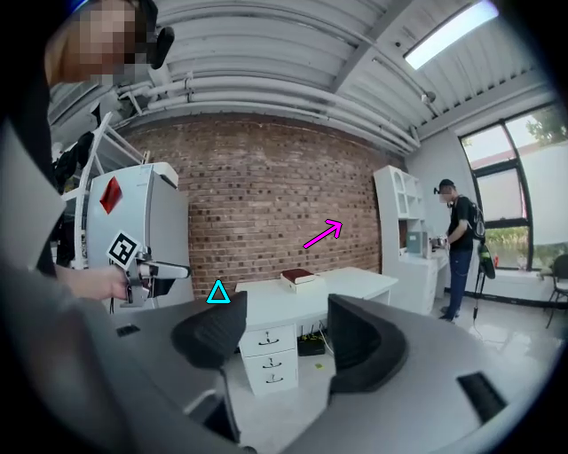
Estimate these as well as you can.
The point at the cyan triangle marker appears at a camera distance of 104cm.
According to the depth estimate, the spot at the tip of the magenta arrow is 140cm from the camera.
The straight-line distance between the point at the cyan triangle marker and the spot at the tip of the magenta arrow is 137cm.
